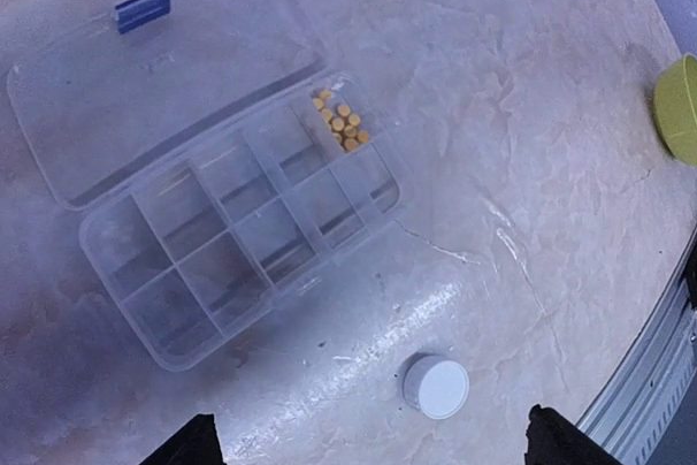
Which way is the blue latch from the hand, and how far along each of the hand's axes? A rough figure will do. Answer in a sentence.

The displacement from the fingertips to the blue latch in the end-effector frame is 94 mm left, 112 mm up and 96 mm forward.

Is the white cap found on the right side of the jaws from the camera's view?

yes

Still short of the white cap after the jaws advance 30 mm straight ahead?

yes

